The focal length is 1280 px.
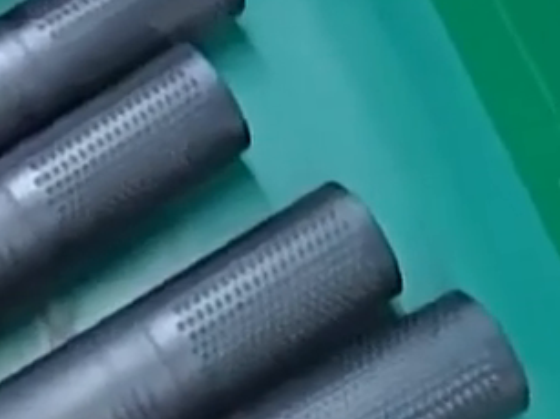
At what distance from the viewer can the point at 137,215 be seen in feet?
1.75

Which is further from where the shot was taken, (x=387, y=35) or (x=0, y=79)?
(x=387, y=35)

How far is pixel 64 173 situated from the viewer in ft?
1.66

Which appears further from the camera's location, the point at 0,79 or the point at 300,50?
the point at 300,50

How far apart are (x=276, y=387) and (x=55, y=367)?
8.3cm

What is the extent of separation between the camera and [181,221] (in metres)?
0.56

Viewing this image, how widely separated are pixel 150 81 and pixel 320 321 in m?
0.12

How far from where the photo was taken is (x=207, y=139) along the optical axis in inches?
20.95

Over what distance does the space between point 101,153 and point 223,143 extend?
57 mm

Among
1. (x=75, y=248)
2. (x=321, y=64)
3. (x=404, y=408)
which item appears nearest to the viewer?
(x=404, y=408)

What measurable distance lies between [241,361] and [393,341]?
58 millimetres

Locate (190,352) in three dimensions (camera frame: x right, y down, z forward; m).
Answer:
(-0.034, 0.054, 0.486)

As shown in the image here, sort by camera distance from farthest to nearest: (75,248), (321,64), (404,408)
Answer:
1. (321,64)
2. (75,248)
3. (404,408)

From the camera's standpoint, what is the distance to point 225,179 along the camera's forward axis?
0.56 m

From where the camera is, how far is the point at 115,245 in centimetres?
53.5

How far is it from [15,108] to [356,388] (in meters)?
0.18

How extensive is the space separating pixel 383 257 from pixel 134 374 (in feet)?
0.36

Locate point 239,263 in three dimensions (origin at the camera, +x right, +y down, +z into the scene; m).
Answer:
(-0.015, 0.020, 0.489)

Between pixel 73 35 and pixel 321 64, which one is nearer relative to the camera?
pixel 73 35

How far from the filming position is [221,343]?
0.49m

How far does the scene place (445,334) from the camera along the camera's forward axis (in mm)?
487

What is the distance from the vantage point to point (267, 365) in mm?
493

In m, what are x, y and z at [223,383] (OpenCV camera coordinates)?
(-0.022, 0.066, 0.490)
